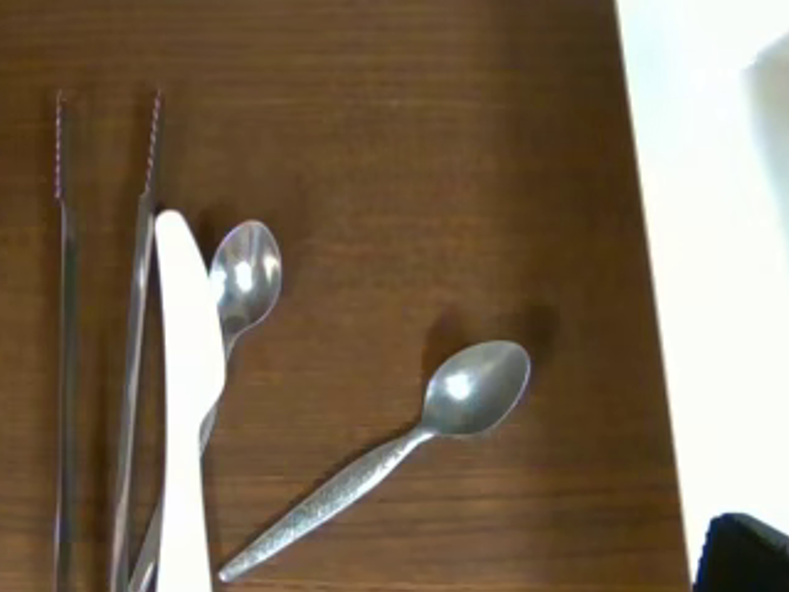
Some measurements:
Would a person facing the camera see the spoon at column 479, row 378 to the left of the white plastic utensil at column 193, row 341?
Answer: yes
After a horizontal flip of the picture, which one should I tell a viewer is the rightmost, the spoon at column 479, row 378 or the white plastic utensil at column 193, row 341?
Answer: the white plastic utensil
